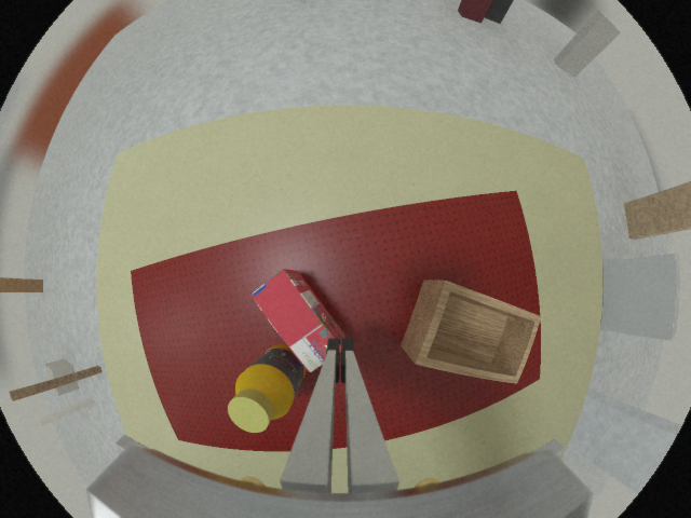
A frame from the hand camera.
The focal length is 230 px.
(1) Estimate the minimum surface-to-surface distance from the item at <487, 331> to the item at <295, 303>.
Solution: approx. 5.9 centimeters
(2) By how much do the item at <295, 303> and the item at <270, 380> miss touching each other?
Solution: approx. 1.4 centimeters
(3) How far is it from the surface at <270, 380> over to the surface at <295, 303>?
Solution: approx. 6.2 centimeters
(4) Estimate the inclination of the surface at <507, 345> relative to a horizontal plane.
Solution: approx. 90 degrees
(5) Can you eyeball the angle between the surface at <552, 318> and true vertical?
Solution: approx. 90 degrees
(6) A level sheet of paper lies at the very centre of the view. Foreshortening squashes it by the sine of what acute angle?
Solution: approx. 86 degrees
